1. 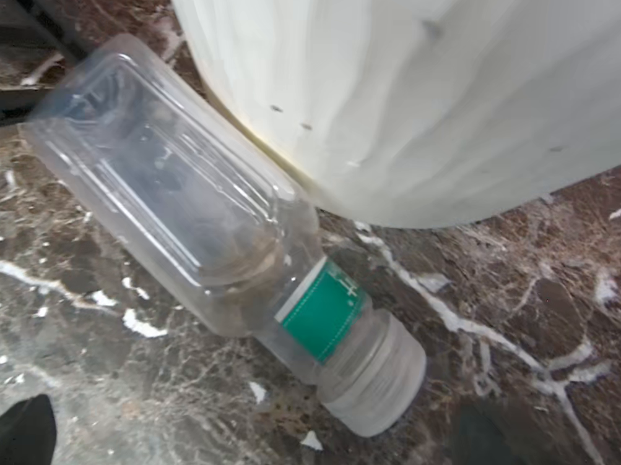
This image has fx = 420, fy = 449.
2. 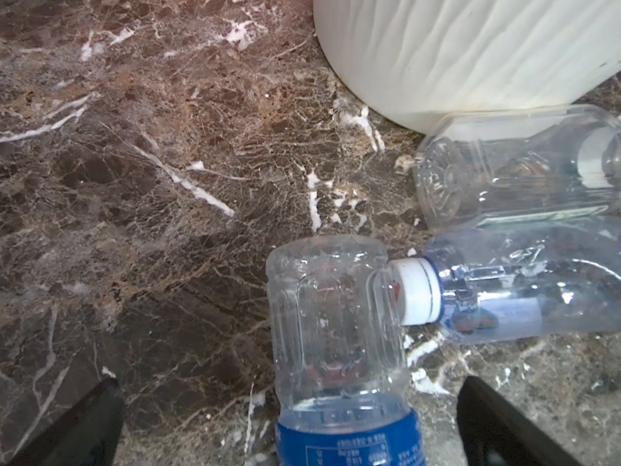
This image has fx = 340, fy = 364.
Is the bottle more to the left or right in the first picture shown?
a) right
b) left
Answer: b
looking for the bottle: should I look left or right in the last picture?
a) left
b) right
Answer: b
